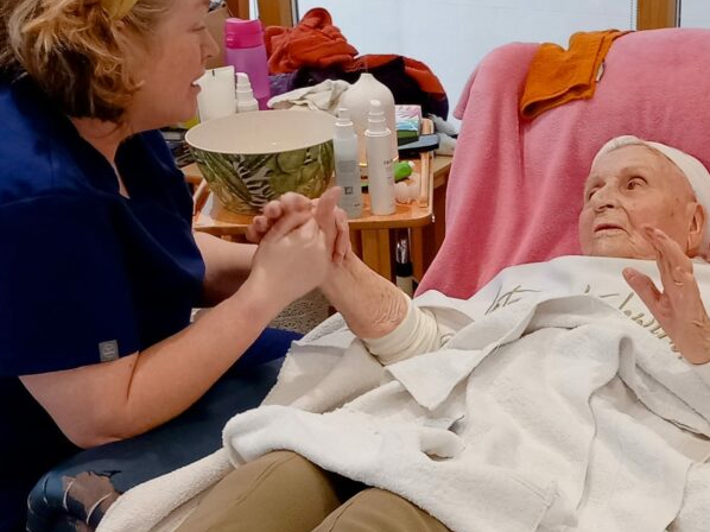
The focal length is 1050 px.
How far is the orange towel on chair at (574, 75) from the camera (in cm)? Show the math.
Endpoints: (521, 119), (629, 31)
Physical size ≈ 25.3 cm
Apparent size = √((629 − 521)² + (119 − 31)²) = 139 px
Distance = focal length × physical size / apparent size = 1050 × 25.3 / 139 = 191.1 cm
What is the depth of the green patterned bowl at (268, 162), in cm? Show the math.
Endpoints: (185, 138), (333, 138)
Physical size ≈ 25.6 cm
Apparent size = 333 − 185 = 148 px
Distance = focal length × physical size / apparent size = 1050 × 25.6 / 148 = 181.6 cm
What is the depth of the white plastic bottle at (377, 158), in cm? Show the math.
Endpoints: (377, 99), (384, 215)
Physical size ≈ 20.0 cm
Apparent size = √((384 − 377)² + (215 − 99)²) = 116 px
Distance = focal length × physical size / apparent size = 1050 × 20.0 / 116 = 181.0 cm
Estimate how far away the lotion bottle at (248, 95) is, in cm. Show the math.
Endpoints: (244, 73), (246, 112)
Physical size ≈ 8.1 cm
Apparent size = √((246 − 244)² + (112 − 73)²) = 39 px
Distance = focal length × physical size / apparent size = 1050 × 8.1 / 39 = 218.1 cm
